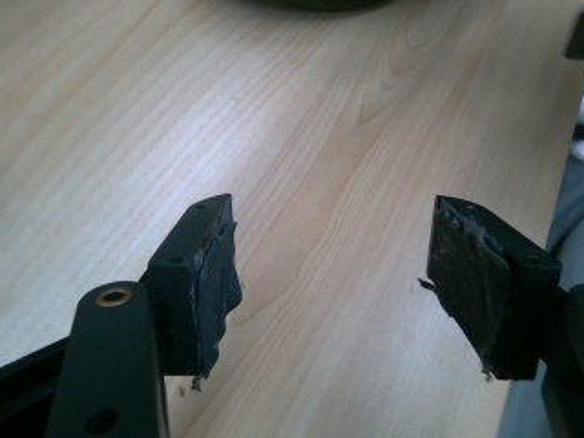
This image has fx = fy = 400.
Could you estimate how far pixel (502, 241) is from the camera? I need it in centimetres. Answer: Roughly 8.1 centimetres.
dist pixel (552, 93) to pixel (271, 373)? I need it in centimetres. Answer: Estimated: 26.2 centimetres.
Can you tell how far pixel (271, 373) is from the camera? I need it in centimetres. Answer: It's 16.2 centimetres away.
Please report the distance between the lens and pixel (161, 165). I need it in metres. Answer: 0.184 metres from the camera.
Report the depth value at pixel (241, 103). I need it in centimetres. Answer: 20.6 centimetres, roughly.
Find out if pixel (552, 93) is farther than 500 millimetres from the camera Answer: No
